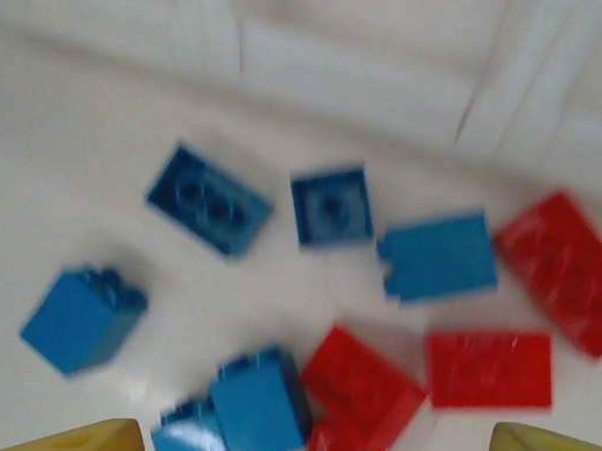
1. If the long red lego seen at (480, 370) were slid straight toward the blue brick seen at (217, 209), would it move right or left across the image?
Left
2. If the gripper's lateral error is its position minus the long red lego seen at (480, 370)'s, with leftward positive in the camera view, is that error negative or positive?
Positive
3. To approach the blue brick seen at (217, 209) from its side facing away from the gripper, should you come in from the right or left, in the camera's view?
Left
